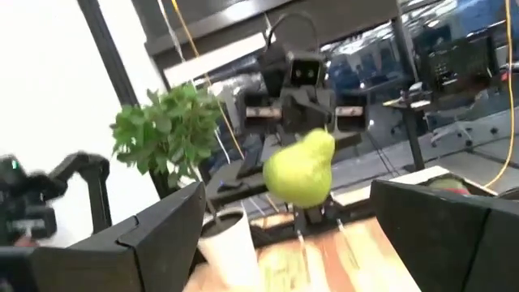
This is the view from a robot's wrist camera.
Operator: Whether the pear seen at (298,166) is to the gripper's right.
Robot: Yes
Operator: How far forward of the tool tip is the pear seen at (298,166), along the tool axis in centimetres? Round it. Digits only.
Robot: 16
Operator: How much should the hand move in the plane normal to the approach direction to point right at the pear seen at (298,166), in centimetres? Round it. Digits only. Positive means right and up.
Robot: (2, -6)
